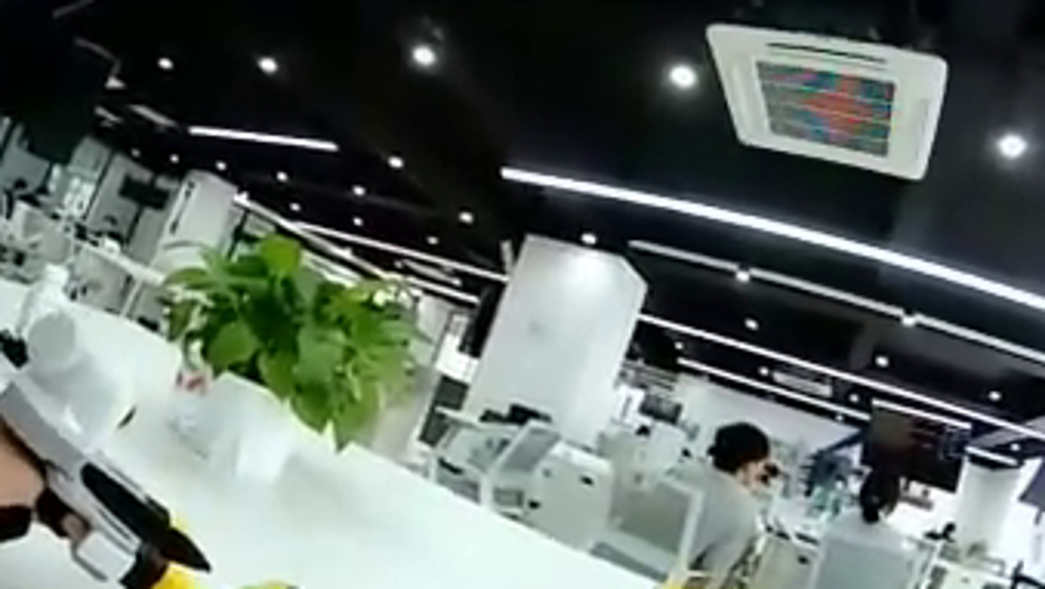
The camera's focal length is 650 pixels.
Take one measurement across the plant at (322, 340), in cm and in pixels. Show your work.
Physical size ≈ 32.9 cm
Endpoints: (196, 267), (398, 385)
Size in the image = √((398 − 196)² + (385 − 267)²) = 234 px
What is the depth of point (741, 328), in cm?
534.6
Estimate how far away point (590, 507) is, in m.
3.258
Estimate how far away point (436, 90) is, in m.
4.429
